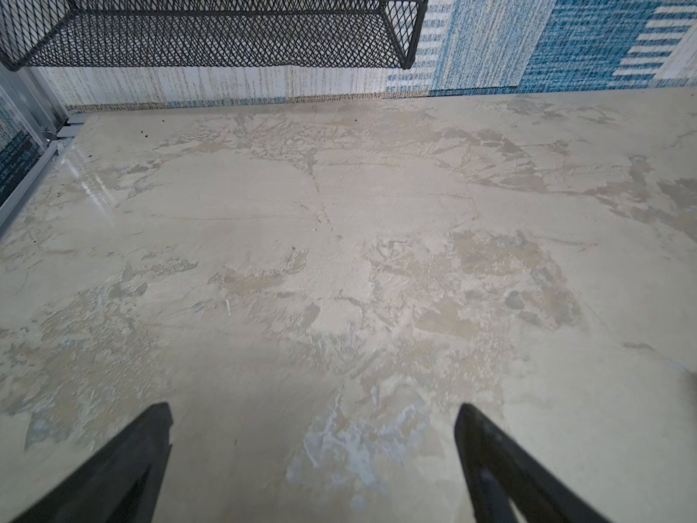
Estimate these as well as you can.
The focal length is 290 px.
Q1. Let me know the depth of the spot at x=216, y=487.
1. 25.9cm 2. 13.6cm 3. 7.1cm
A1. 2

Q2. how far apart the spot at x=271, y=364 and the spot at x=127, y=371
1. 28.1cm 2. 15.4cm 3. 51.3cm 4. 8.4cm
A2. 4

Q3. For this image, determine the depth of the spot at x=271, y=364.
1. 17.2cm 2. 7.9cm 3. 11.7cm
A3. 1

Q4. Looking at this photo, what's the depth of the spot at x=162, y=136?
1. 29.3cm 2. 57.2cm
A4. 1

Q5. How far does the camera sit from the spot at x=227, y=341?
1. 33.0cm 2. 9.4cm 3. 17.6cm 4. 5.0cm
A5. 3

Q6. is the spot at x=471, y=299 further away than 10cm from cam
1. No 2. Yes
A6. 2

